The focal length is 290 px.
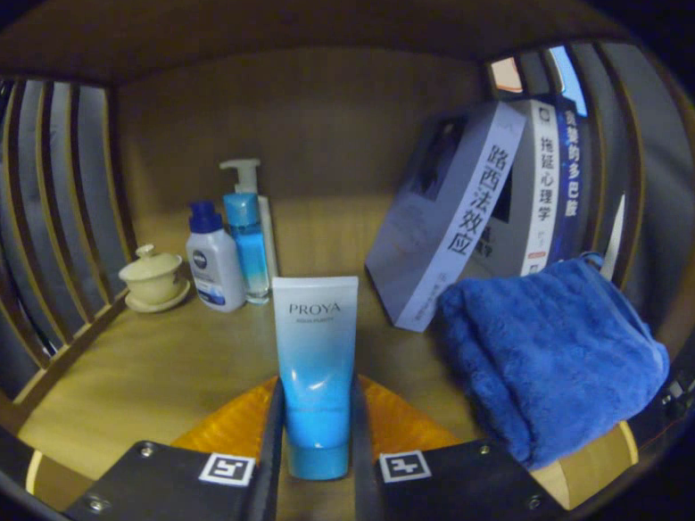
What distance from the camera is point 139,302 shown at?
0.937 feet

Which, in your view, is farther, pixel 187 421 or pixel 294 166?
pixel 294 166

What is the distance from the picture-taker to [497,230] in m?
0.277

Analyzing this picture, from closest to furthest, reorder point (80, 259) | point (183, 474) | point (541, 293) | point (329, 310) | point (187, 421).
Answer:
point (183, 474) < point (329, 310) < point (187, 421) < point (541, 293) < point (80, 259)

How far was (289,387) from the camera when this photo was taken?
0.394 ft

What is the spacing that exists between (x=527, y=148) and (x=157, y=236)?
0.458 meters

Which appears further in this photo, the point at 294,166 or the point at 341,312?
the point at 294,166

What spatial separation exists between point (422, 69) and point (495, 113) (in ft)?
0.629

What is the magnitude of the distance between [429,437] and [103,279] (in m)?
0.376

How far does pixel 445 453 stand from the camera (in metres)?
0.062

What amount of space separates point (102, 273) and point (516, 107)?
485mm

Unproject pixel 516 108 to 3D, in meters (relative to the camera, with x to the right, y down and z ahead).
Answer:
(0.153, -0.155, 0.193)

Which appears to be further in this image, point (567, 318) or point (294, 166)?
point (294, 166)

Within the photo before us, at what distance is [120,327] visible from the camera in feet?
0.855

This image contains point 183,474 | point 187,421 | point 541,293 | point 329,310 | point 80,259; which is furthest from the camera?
point 80,259

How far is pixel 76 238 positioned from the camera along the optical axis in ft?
0.728

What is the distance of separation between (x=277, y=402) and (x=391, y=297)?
19.9 centimetres

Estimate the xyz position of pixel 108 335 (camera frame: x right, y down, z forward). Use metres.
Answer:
(-0.272, 0.098, 0.242)

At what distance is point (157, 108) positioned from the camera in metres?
0.276

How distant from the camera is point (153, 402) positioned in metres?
0.167

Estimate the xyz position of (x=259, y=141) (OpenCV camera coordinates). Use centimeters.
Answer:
(-10.5, -17.1, 32.3)

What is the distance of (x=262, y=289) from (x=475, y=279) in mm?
230

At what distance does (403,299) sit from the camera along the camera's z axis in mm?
265
